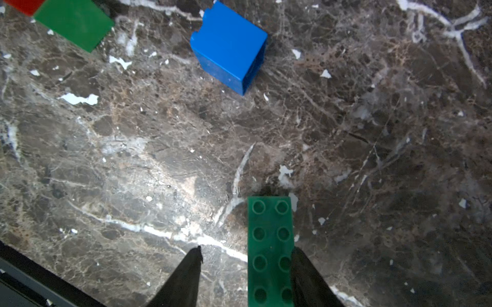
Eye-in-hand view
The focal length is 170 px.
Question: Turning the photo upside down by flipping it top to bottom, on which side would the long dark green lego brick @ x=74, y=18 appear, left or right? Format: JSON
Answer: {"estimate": "left"}

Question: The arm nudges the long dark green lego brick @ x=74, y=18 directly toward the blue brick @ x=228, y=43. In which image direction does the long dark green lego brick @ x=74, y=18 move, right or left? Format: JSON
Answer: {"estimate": "right"}

